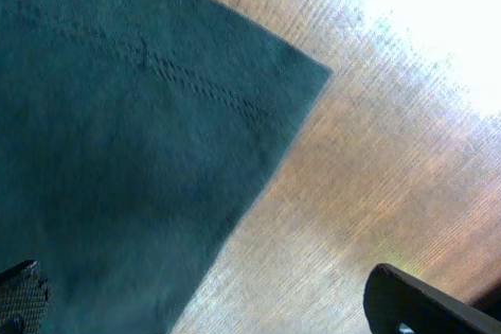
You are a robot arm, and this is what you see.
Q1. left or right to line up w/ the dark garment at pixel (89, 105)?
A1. left

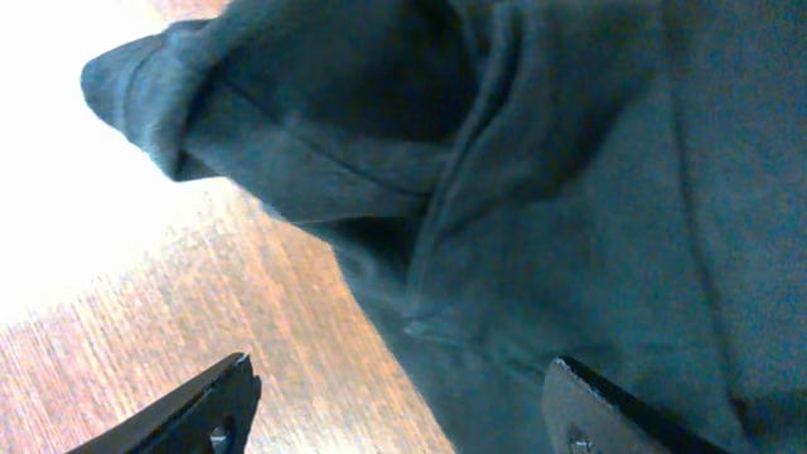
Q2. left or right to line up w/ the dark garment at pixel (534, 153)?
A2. right

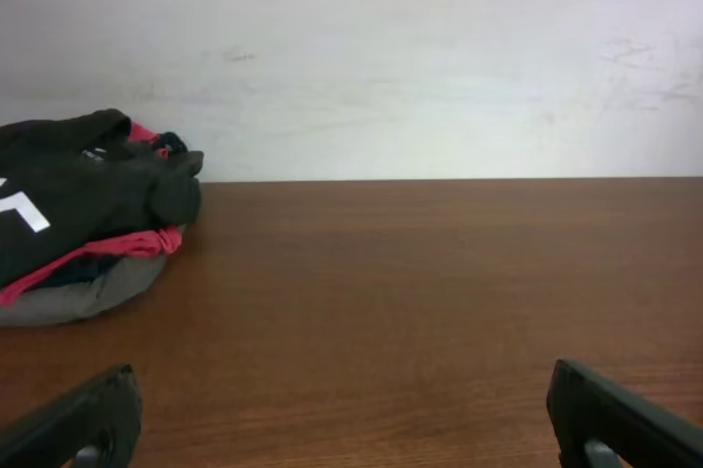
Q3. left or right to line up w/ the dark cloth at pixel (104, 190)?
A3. left

